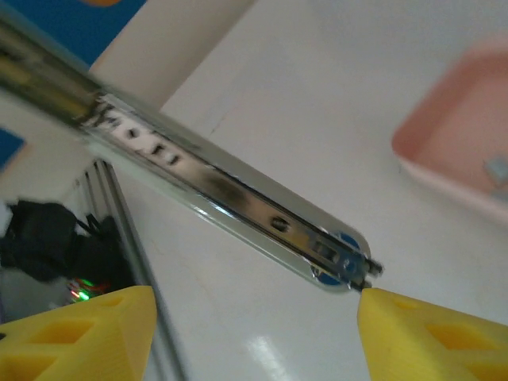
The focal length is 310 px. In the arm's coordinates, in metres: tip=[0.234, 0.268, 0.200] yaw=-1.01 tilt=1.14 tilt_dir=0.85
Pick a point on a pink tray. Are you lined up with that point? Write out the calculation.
Pink tray: at (456, 131)
Spot straight below the gripper: (387, 359)
Error right in the picture ≈ 0.098 m
Error up in the picture ≈ 0.173 m
Picture right, in the arm's axes = (cos(yaw), sin(yaw)) = (cos(-1.01), sin(-1.01)) = (0.532, -0.847)
Picture up, in the arm's axes = (-sin(yaw), cos(yaw)) = (0.847, 0.532)
Move = error right * picture right + error up * picture up = 0.098 * (0.532, -0.847) + 0.173 * (0.847, 0.532) = (0.199, 0.009) m
Goal = tip + move = (0.234, 0.268) + (0.199, 0.009) = (0.433, 0.277) m
Distance to move = sqrt(0.199^2 + 0.009^2) = 0.199 m
Lined up (within 0.02 m)? 0.199 >= 0.02, so no
